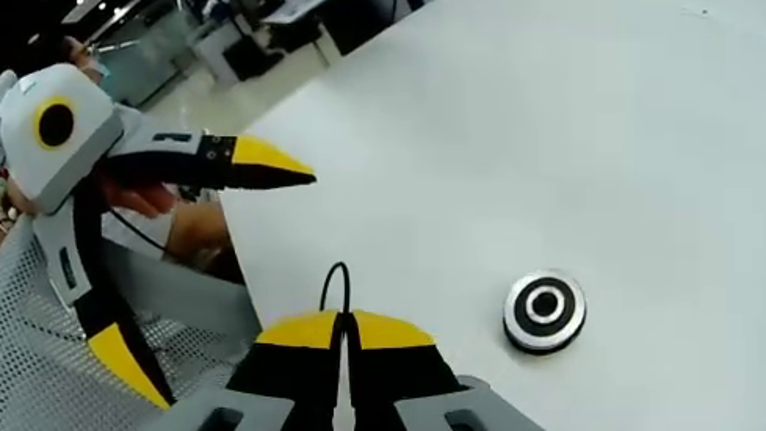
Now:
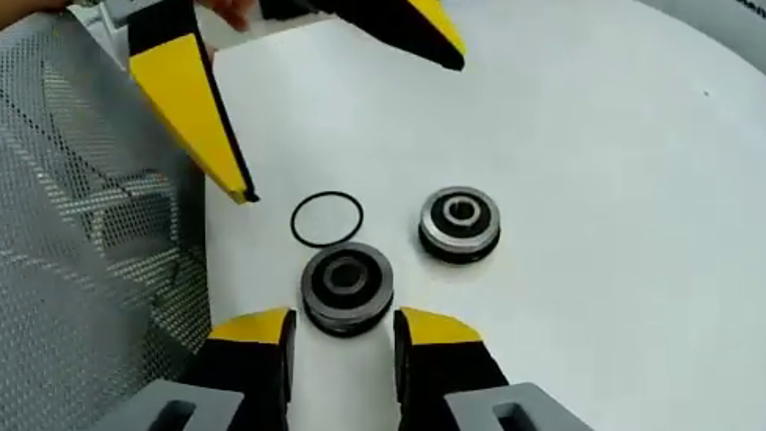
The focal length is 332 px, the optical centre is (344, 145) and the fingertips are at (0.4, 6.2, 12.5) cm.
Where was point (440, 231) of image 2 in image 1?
[526, 332]
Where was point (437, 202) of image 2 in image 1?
[514, 301]
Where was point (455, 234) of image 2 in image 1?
[541, 331]
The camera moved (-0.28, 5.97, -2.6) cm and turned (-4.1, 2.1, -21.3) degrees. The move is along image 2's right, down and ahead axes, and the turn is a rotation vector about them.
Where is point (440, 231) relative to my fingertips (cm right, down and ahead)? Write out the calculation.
In image 1: (526, 332)
Lens distortion: too large to triangulate
Estimated depth ≈ 15.4 cm
Right of the camera ≈ 4.7 cm
Down from the camera ≈ 4.2 cm
Offset = (right, down, depth) - fingertips = (4.7, 4.2, 15.4) - (0.4, 6.2, 12.5) = (4.3, -2.0, 2.9) cm
If I closed now, would that point be between the fingertips? no
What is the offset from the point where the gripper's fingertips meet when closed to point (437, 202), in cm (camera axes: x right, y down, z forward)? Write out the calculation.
In image 1: (514, 301)
Lens distortion: too large to triangulate
Estimated depth ≈ 16.8 cm
Right of the camera ≈ 4.9 cm
Down from the camera ≈ 3.0 cm
Offset = (right, down, depth) - fingertips = (4.9, 3.0, 16.8) - (0.4, 6.2, 12.5) = (4.5, -3.2, 4.3) cm
If I closed now, would that point be between the fingertips? no
